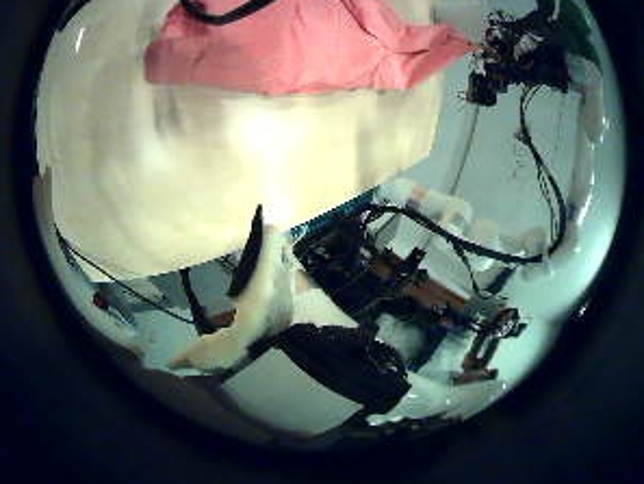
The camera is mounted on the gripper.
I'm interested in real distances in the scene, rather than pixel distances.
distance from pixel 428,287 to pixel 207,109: 1.85 m
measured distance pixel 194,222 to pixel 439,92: 0.87 m
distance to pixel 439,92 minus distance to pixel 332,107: 0.17 m
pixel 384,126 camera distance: 0.30 m
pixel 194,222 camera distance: 0.21 m
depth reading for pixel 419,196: 0.45 m
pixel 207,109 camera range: 0.11 m
